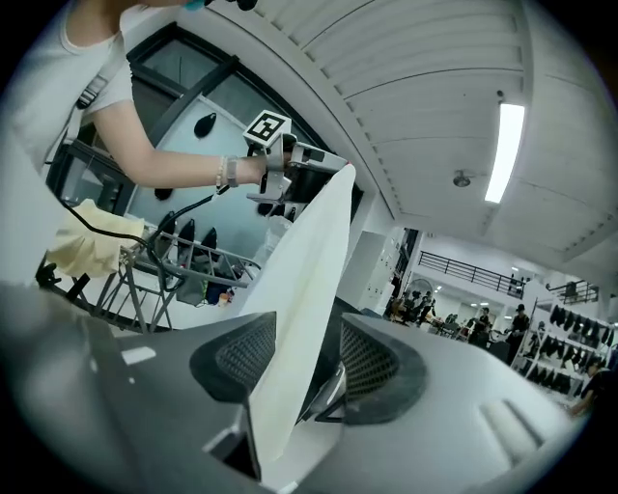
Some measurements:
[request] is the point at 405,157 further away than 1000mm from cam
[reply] Yes
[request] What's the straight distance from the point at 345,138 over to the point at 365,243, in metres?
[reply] 1.468
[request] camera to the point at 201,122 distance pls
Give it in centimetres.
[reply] 90.5
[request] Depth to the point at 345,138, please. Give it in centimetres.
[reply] 155.4
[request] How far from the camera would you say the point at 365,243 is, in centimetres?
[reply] 209.7
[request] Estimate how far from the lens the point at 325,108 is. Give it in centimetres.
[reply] 127.4
